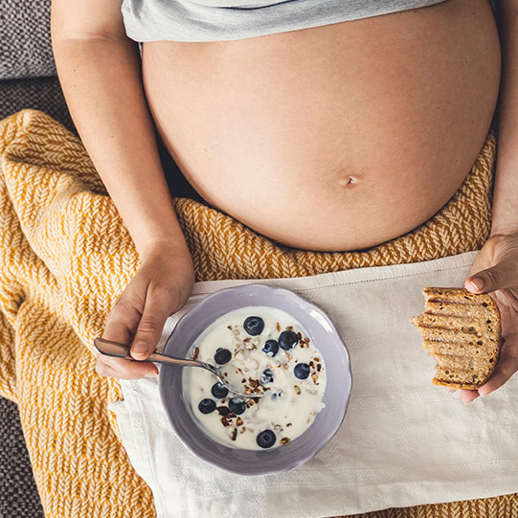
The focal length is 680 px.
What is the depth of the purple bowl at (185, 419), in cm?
82.3
